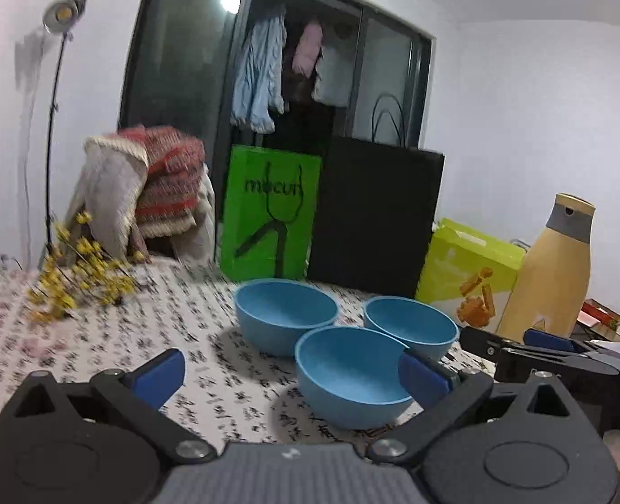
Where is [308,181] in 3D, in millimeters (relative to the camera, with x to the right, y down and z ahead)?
(-3, -152, 718)

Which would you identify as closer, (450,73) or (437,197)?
(437,197)

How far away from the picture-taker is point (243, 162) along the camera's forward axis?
653 mm

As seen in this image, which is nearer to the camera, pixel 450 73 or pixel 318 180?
pixel 318 180

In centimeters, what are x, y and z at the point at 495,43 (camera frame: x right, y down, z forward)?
(180.5, -201.9, 240.7)

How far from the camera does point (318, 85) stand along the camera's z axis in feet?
9.907

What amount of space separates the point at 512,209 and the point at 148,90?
9.521 feet

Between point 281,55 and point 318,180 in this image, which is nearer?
point 318,180

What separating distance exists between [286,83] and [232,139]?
74.9 centimetres

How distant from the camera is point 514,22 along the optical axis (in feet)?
7.100

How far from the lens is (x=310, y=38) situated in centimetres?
256.5

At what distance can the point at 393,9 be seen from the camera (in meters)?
2.266

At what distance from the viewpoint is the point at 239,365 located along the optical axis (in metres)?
0.435

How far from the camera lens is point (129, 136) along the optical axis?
3.441 feet

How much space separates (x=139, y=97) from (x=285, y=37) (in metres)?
1.497

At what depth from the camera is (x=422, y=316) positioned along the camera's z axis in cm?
55.5

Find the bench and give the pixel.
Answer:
(3, 329)

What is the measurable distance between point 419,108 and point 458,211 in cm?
103.1
